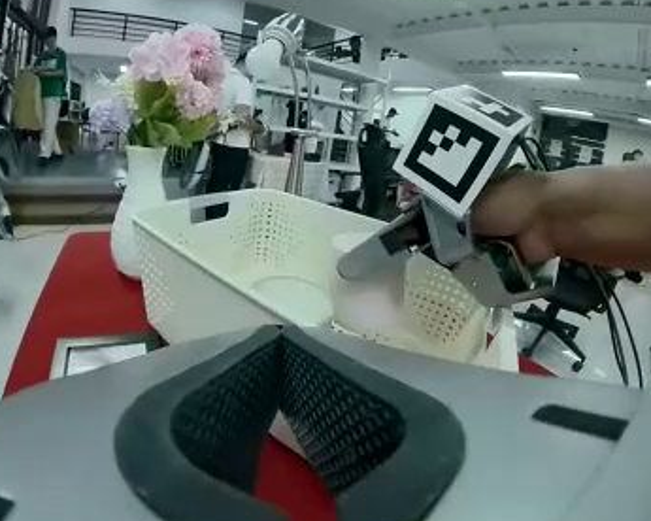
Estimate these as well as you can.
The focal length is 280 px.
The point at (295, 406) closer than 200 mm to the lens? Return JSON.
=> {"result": true}
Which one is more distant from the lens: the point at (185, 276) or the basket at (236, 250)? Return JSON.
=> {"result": "basket at (236, 250)"}
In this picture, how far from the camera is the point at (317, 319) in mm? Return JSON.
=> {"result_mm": 243}
